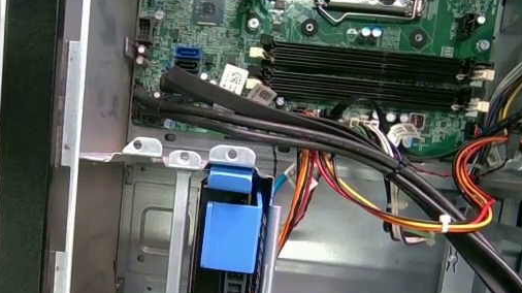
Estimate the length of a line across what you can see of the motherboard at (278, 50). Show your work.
Physical size ~ 24.7 cm
Opposite edges: (134, 50), (490, 50)
Size in the image = 490 - 134 = 356 px
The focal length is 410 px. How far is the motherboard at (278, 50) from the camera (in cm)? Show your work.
Depth = focal length * physical size / size in the image = 410 * 24.7 / 356 = 28.4 cm
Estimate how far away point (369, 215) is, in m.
0.311
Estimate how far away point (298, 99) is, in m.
0.286
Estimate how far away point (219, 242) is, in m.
0.158
